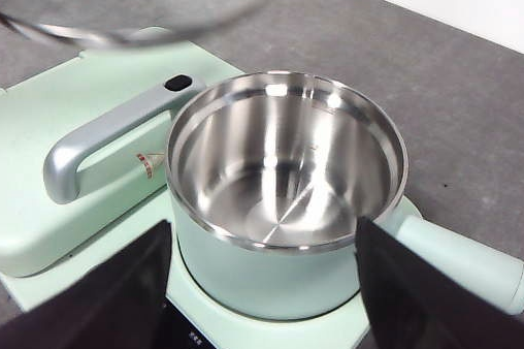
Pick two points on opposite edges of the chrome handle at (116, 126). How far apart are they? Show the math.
True size ≈ 12.6 cm
Edge pixels: (46, 187), (177, 75)
Apparent size = √((177 - 46)² + (187 - 75)²) = 172 px
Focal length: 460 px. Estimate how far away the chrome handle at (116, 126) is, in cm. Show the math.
Distance = focal length · true size / apparent size = 460 · 12.6 / 172 = 33.7 cm
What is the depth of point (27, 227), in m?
0.31
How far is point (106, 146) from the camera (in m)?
0.35
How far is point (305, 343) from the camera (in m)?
0.29
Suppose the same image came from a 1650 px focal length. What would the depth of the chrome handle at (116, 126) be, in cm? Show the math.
Distance = focal length · true size / apparent size = 1650 · 12.6 / 172 = 120.9 cm
